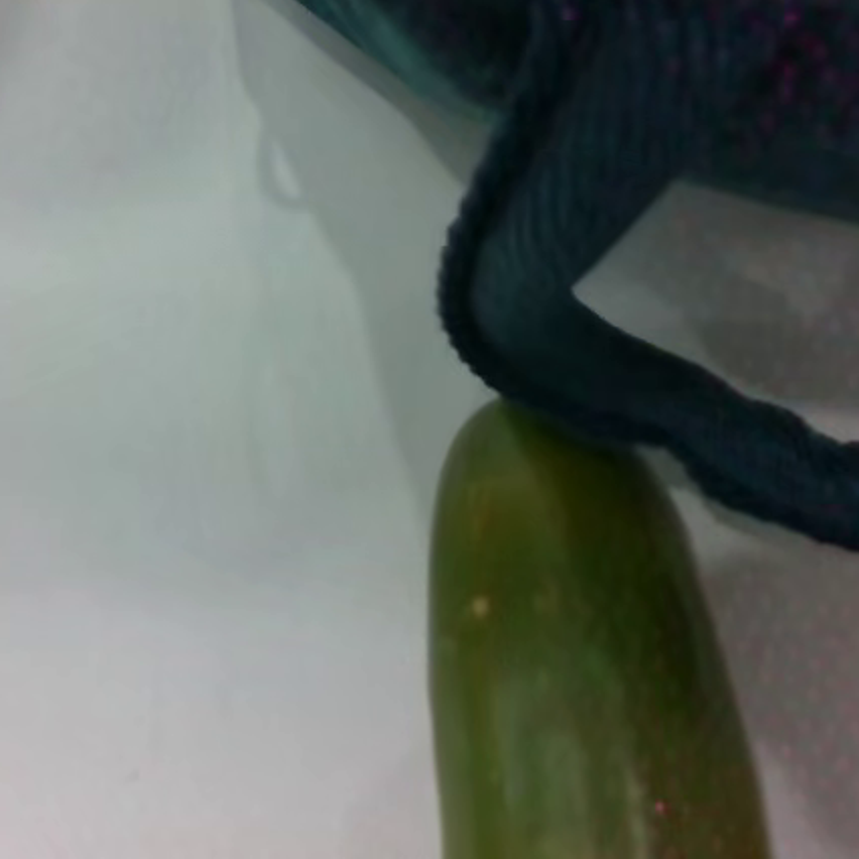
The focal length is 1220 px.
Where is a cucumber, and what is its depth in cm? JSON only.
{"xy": [583, 678], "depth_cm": 17.0}
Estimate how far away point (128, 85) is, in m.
0.250
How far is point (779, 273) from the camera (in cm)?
22.7
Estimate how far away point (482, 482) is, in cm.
19.1
